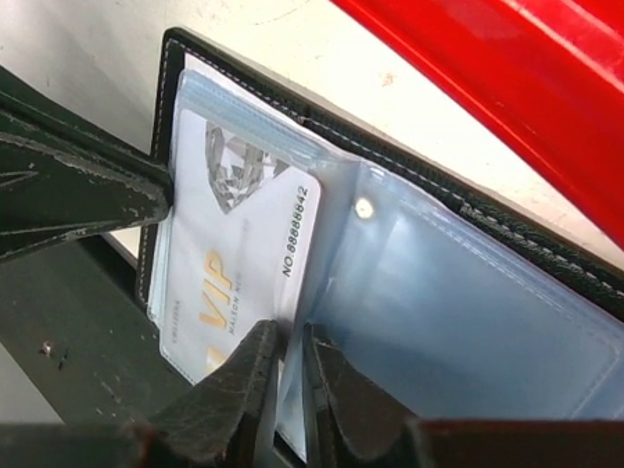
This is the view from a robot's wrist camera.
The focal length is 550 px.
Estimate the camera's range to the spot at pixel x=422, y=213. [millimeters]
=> 123
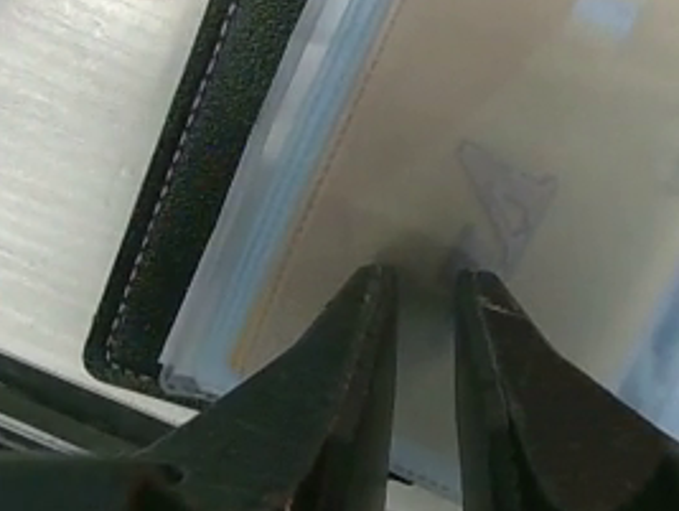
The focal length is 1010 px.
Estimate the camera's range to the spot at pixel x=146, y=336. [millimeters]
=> 161
